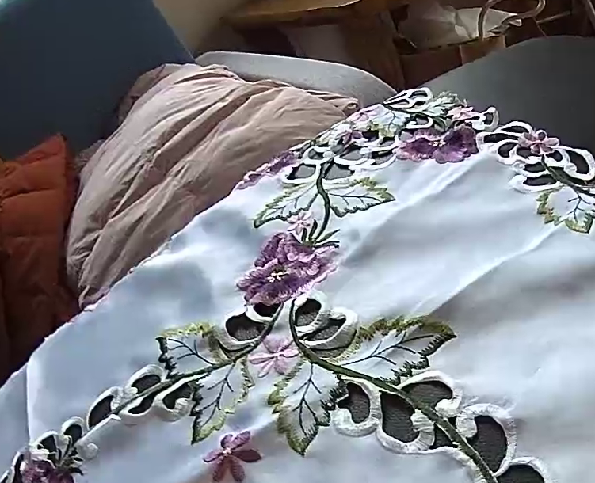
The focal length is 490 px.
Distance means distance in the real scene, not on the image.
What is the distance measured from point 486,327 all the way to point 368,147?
0.200 meters

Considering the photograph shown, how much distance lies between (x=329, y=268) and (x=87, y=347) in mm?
191

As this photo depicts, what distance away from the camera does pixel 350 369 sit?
230 mm

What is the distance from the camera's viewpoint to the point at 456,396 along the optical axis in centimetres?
19.5

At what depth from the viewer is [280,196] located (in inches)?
14.55

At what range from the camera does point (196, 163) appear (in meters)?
0.490

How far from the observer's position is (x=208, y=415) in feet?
0.796

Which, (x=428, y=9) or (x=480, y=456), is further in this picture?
(x=428, y=9)

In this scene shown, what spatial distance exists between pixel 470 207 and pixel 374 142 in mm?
120

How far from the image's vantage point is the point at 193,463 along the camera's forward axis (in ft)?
0.726

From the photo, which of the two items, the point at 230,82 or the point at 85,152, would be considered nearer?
the point at 230,82

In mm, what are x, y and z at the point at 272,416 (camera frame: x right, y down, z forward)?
(-13, 84, 224)

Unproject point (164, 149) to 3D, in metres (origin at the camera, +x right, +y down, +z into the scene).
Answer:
(-0.143, -0.106, 0.516)

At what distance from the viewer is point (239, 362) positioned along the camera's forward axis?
26.3 cm

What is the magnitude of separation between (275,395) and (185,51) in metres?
0.790

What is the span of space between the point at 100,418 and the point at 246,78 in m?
0.539

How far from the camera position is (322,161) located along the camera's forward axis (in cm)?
38.8

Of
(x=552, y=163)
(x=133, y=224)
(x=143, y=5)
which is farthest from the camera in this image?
(x=143, y=5)

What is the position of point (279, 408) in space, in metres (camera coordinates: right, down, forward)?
(-0.009, 0.081, 0.226)

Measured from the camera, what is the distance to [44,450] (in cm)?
27.0

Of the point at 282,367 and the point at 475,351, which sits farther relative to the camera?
the point at 282,367

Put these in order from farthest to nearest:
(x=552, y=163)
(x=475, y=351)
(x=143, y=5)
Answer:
(x=143, y=5), (x=552, y=163), (x=475, y=351)

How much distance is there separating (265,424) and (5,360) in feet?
1.499
